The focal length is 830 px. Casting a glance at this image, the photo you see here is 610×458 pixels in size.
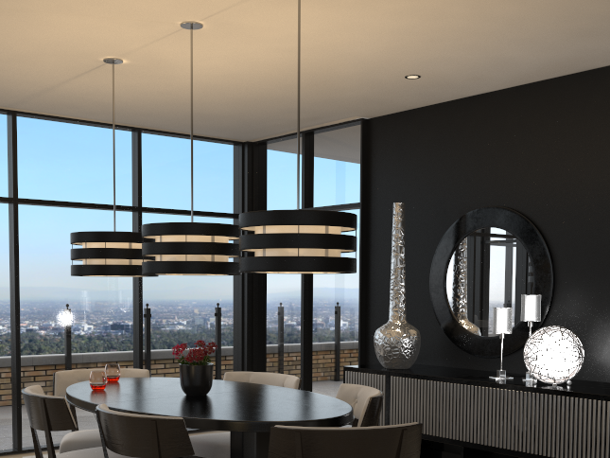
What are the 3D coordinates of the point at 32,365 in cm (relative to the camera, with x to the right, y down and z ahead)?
(-223, 111, 671)

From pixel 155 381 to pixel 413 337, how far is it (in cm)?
195

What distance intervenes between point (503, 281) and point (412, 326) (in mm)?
721

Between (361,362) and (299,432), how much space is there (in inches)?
147

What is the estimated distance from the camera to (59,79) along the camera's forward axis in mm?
5777

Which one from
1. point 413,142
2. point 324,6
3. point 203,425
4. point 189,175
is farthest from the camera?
point 189,175

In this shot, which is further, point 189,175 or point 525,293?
point 189,175

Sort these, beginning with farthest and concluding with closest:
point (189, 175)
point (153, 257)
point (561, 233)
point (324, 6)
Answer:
1. point (189, 175)
2. point (561, 233)
3. point (153, 257)
4. point (324, 6)

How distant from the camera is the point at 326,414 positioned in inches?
147

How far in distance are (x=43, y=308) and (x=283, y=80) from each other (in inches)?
109

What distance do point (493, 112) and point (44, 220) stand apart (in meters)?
3.62

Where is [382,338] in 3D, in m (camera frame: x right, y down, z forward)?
(0.56, 0.79, 5.99)

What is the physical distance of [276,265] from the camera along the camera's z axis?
3.57 metres

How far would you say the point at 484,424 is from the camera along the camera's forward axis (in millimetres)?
5177

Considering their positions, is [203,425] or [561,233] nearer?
[203,425]

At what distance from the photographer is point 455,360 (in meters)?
6.15

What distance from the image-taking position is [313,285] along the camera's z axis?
742 centimetres

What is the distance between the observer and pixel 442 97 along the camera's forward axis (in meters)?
6.29

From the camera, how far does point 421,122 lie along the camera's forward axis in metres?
6.57

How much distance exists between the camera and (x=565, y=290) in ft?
18.0

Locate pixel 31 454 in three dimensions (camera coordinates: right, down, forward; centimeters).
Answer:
(-220, 180, 651)

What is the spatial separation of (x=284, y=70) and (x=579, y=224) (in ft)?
7.01
